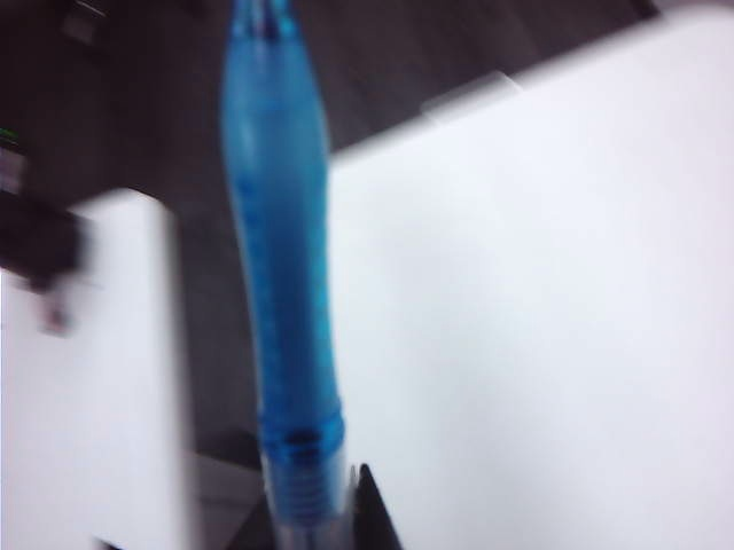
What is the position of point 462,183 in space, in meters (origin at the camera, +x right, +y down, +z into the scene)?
(0.081, -0.081, 0.474)

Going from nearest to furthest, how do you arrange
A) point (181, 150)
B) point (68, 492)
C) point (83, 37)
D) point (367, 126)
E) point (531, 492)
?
point (531, 492) → point (68, 492) → point (367, 126) → point (181, 150) → point (83, 37)

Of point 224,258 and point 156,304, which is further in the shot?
point 224,258

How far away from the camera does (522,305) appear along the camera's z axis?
41.0 cm

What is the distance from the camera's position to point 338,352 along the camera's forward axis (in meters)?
0.437

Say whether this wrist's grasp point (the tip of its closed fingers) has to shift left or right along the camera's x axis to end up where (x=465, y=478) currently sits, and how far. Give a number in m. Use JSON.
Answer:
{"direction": "right", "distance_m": 0.073}

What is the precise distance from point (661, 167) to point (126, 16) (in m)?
2.320

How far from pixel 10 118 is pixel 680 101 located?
2.396 metres

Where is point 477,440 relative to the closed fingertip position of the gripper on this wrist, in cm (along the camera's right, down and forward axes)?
(8.4, 8.3, 28.1)

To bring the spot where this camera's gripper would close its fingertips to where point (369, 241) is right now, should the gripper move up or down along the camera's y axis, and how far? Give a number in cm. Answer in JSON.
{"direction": "up", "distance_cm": 6.7}

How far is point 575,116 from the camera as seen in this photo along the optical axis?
18.50 inches

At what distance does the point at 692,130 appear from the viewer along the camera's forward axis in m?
0.431

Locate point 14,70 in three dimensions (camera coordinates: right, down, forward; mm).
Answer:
(-1532, -867, 2220)

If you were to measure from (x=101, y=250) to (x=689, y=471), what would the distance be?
1.638 ft

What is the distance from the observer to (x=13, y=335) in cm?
47.9

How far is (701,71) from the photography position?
45.1cm

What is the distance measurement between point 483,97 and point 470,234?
14.7cm

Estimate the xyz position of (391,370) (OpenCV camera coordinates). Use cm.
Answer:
(1.4, 7.8, 41.7)

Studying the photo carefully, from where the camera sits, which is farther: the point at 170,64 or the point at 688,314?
the point at 170,64

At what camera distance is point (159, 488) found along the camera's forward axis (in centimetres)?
40.3

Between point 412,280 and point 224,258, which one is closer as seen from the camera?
point 412,280

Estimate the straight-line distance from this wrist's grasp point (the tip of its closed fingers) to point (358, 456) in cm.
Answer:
31.9

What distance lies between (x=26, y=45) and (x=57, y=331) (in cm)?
243.4

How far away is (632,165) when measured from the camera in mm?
434

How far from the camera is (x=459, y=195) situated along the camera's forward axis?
1.541 ft

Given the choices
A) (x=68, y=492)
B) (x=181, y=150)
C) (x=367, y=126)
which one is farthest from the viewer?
(x=181, y=150)

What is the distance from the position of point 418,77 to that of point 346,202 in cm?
108.0
